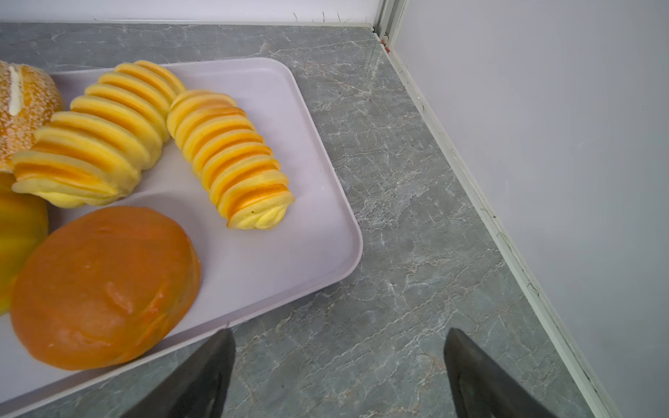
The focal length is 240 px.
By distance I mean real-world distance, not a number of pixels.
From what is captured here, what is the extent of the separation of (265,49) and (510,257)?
385 millimetres

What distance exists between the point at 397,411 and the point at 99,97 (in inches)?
12.83

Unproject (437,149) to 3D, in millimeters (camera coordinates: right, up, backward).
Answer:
(132, 71, -306)

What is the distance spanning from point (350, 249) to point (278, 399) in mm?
116

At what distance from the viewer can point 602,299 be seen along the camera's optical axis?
0.199 metres

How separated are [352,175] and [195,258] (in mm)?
162

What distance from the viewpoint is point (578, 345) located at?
8.48 inches

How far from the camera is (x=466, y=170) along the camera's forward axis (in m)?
0.296

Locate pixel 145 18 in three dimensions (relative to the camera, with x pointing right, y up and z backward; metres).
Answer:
(-0.258, 0.243, -0.332)

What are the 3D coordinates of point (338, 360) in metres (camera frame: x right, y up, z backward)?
(0.003, -0.108, -0.187)

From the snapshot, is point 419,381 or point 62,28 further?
point 62,28

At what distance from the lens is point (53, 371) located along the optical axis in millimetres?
161

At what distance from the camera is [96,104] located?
198 mm

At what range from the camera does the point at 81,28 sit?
295mm

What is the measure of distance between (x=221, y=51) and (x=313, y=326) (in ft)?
1.092

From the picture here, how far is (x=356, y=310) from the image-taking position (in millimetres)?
205

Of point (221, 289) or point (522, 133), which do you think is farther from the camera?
point (522, 133)

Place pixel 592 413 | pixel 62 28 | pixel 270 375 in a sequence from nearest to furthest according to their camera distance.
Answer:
pixel 270 375, pixel 592 413, pixel 62 28

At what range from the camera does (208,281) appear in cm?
19.6

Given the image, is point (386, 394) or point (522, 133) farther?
point (522, 133)

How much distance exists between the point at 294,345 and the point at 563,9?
34.2cm

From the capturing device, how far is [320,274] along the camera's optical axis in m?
0.210

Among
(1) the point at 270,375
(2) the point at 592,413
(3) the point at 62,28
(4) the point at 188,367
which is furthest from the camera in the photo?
(3) the point at 62,28
